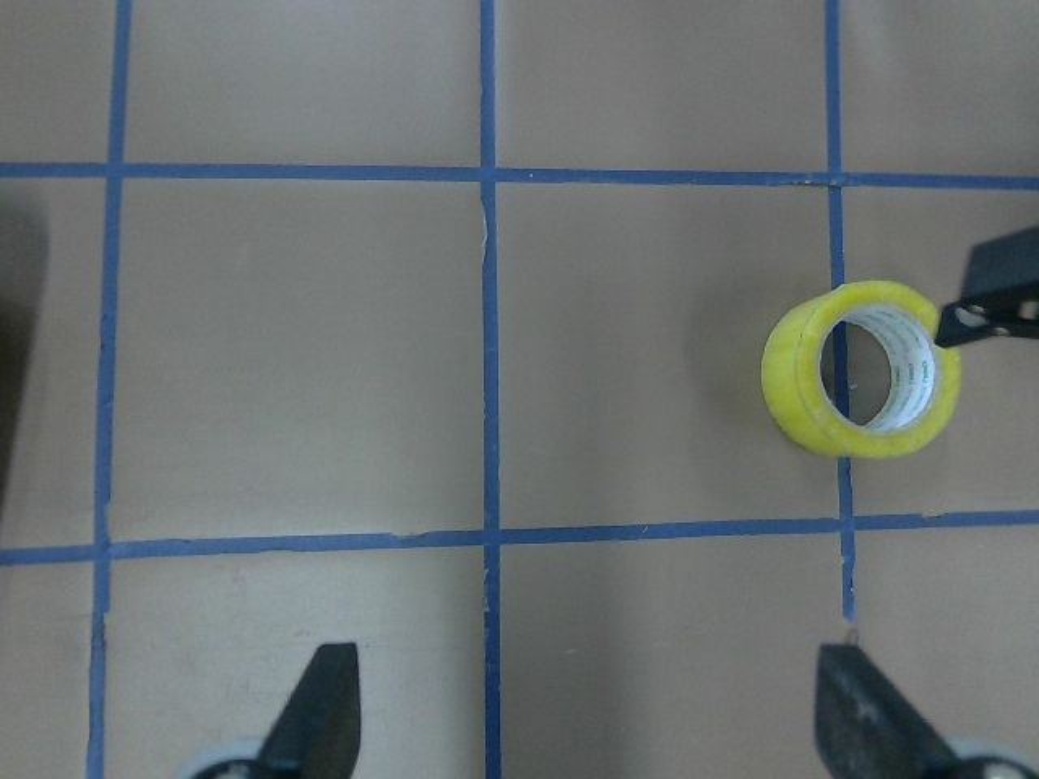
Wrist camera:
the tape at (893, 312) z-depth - 0.481 m.
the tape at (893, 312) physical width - 0.122 m.
